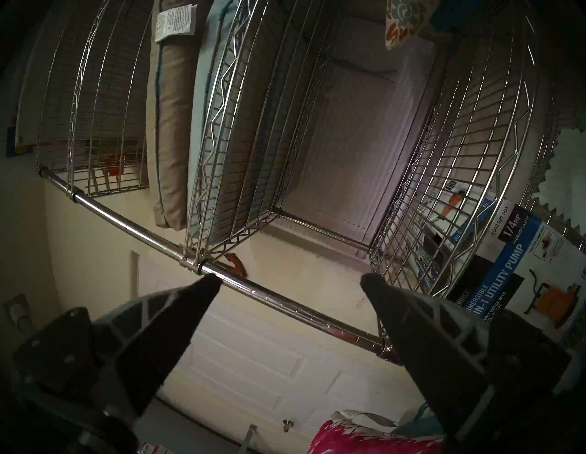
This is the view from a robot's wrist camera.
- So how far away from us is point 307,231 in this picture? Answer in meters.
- 0.86 meters.
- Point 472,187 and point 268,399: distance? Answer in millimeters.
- 1498 millimeters.
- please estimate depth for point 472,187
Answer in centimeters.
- 29 centimeters.
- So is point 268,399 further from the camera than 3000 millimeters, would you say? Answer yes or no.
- No.
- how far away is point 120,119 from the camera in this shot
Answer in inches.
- 28 inches.
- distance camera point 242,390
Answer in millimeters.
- 1263 millimeters.
